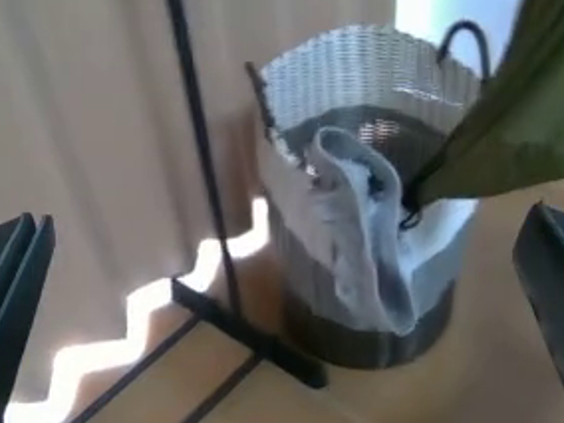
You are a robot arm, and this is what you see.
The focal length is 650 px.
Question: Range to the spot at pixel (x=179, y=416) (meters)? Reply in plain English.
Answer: The camera sees the spot at pixel (x=179, y=416) at a depth of 1.112 meters.

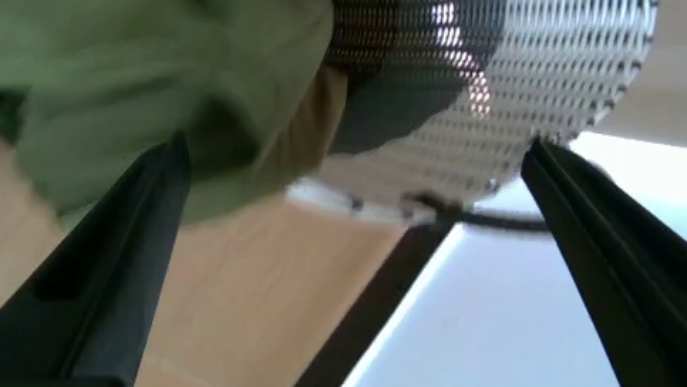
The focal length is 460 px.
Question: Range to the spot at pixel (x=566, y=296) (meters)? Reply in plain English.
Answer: The camera sees the spot at pixel (x=566, y=296) at a depth of 0.777 meters.

